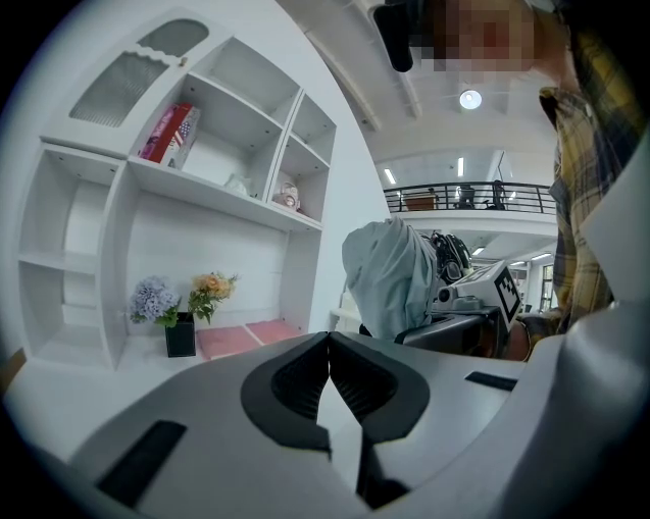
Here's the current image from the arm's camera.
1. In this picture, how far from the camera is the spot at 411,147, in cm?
359.6
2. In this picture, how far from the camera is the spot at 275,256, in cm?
76.5
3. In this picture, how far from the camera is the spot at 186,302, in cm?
45.5
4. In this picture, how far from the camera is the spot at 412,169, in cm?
398.8
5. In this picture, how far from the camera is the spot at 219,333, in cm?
50.2
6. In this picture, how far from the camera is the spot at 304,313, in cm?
68.8
